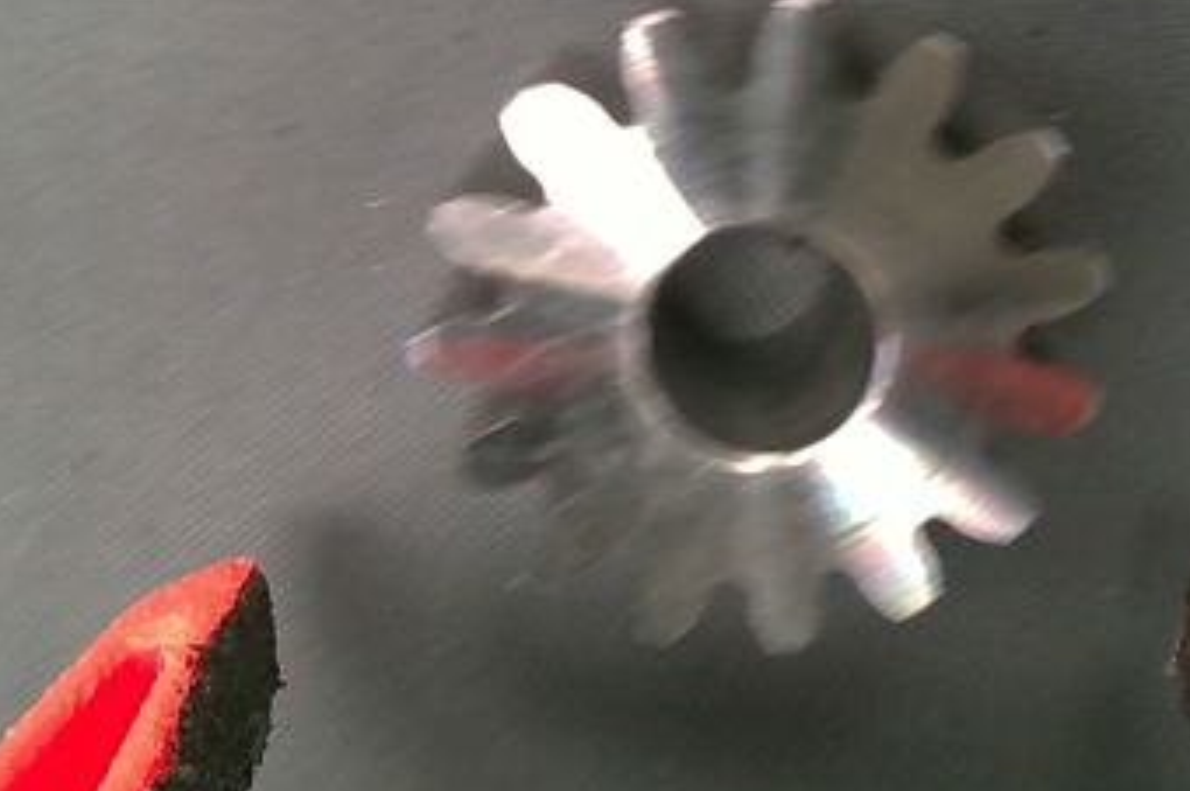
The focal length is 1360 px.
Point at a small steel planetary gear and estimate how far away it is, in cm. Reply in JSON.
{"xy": [747, 341], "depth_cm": 10.7}
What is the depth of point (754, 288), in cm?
10.7
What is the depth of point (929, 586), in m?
0.086
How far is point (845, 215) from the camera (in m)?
0.082
